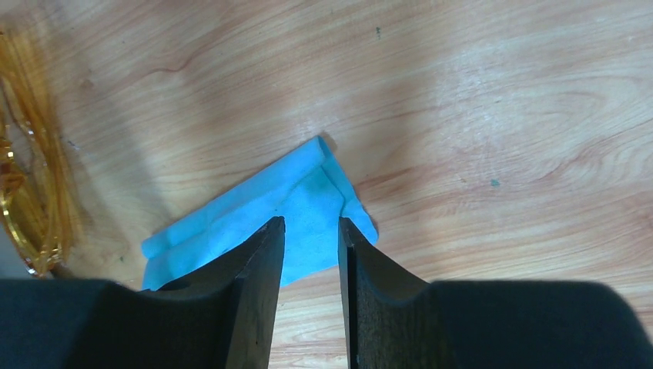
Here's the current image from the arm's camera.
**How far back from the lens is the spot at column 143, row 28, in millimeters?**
around 159 mm

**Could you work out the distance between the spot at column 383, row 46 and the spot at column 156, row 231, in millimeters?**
around 172 mm

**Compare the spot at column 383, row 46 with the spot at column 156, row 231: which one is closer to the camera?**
the spot at column 383, row 46

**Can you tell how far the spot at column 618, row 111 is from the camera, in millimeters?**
around 124 mm

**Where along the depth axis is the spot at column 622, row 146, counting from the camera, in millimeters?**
around 128 mm

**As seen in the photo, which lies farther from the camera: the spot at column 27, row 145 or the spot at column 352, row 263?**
the spot at column 27, row 145

